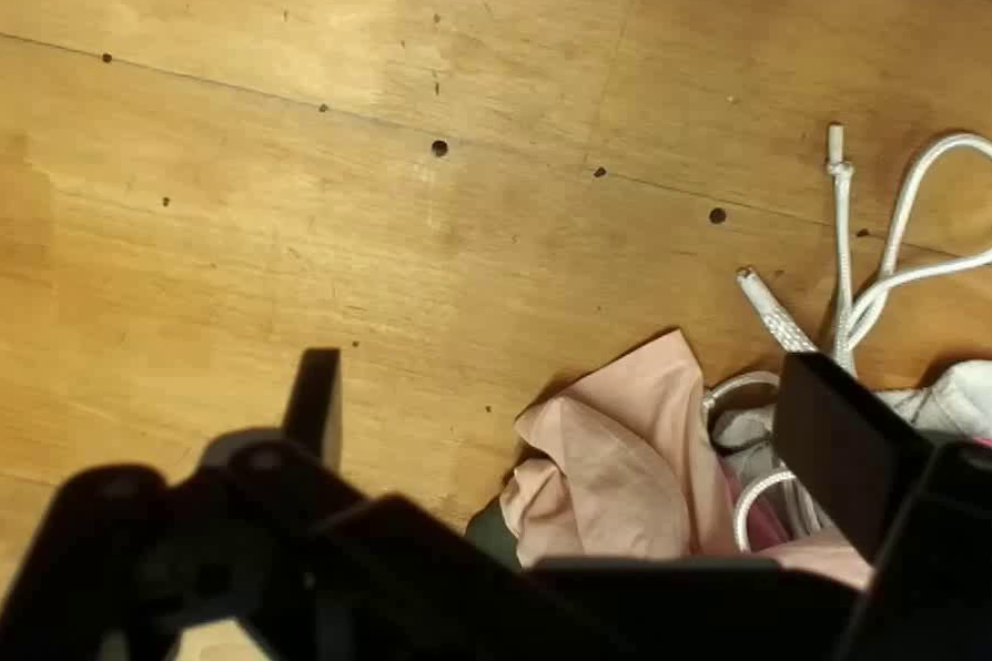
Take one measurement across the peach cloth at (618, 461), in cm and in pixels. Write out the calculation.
True size ≈ 12.6 cm
Edges: (505, 488), (708, 441)
Size in pixels = √((708 − 505)² + (488 − 441)²) = 208 px
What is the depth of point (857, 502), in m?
0.132
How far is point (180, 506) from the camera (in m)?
0.111
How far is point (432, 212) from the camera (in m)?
0.478
